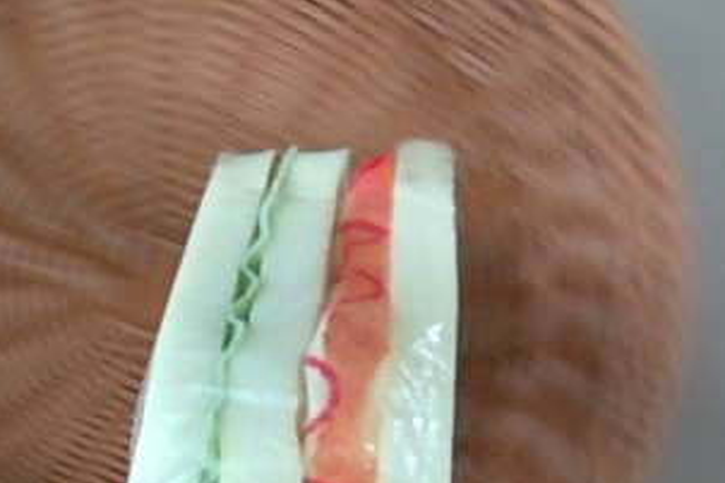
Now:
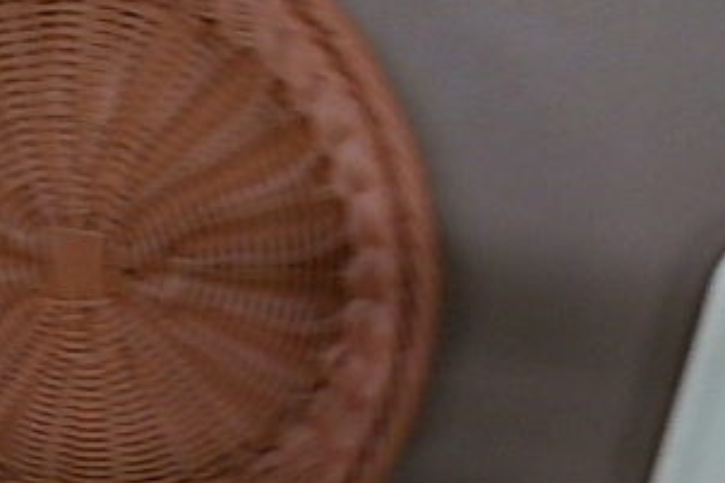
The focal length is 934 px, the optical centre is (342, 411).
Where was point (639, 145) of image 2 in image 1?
out of view
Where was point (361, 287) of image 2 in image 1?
[535, 404]
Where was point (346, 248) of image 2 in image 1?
[519, 350]
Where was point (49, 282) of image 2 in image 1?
[124, 298]
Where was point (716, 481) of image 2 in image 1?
out of view
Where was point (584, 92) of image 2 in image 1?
out of view
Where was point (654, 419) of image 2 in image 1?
out of view
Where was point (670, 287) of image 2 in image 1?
out of view
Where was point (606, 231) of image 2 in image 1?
out of view
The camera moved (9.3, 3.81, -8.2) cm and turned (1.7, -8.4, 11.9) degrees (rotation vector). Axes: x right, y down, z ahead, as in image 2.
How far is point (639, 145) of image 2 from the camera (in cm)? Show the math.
In image 1: out of view, so can't triangulate
Depth by eye ≈ 35.6 cm
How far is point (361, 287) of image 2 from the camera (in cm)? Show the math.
In image 1: (535, 404)
Lens distortion: small
Corrected for the turn = (535, 404) rotated by (-1.7, 8.4, -11.9) degrees = (679, 376)
Disparity in x = 679 − 361 = 318 px
Pixels from centre = 679 − 342 = 337 px
Depth = (focal length × move right − pixels from centre × move ahead) / disparity = (934 × 9.3 − 337 × (-8.2)) / 318 = (8686.2 − (-2763.4)) / 318 = 11449.6 / 318 = 36.0 cm
